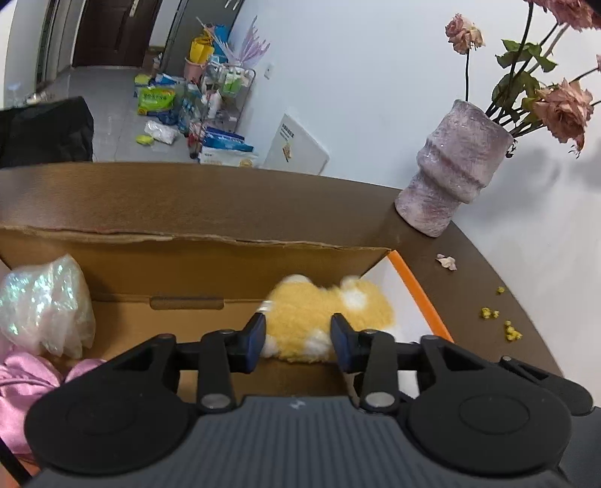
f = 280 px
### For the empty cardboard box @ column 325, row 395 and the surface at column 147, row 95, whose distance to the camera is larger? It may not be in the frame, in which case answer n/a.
n/a

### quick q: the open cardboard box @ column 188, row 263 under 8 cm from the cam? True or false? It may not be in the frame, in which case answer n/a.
false

